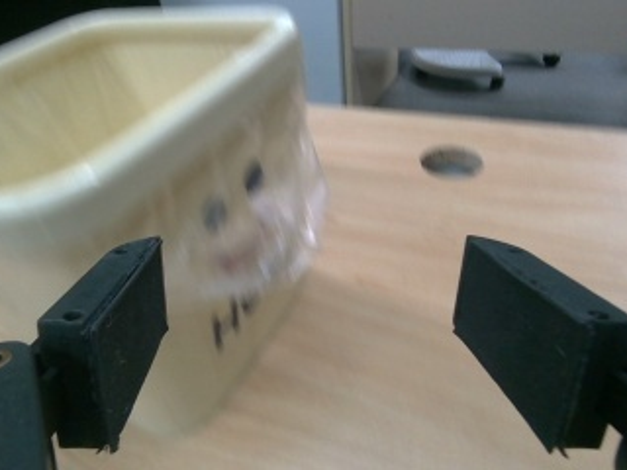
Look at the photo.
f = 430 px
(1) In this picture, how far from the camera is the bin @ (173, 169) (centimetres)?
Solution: About 13.1 centimetres from the camera.
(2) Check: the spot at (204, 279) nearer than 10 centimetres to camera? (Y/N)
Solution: N.
